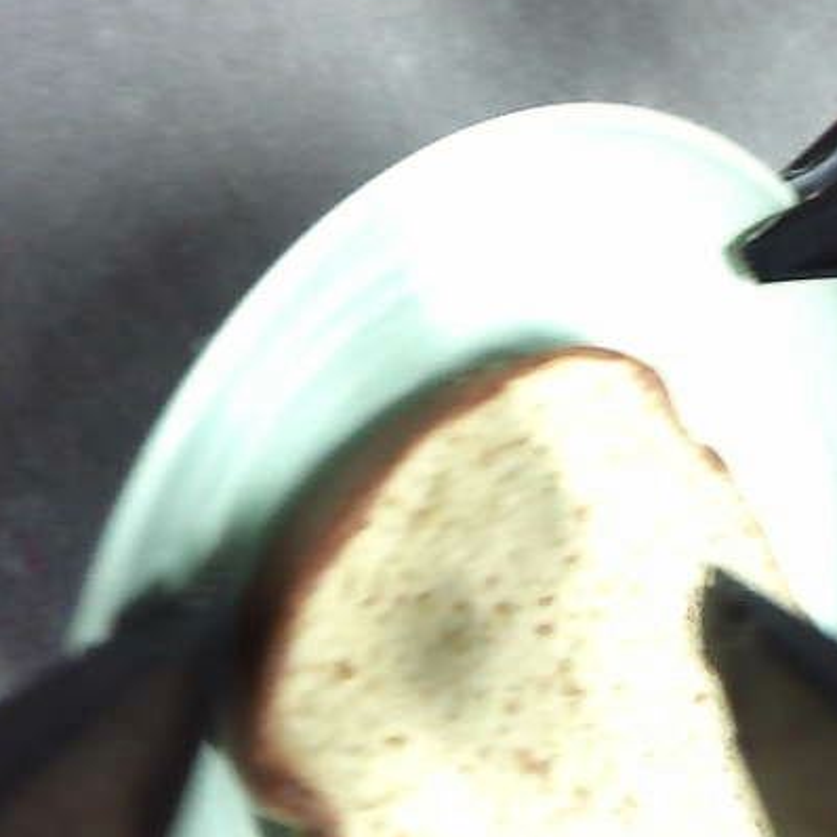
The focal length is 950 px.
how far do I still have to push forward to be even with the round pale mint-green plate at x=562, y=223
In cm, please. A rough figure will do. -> 4 cm in the pointing direction.
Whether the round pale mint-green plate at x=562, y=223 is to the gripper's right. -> yep
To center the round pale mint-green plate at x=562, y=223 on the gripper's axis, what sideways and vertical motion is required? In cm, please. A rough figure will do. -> Shift 2 cm right and 5 cm up.
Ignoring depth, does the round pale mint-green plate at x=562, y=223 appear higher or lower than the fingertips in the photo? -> The round pale mint-green plate at x=562, y=223 is higher in the photo.
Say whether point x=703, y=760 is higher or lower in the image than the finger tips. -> Point x=703, y=760 is lower in the image.
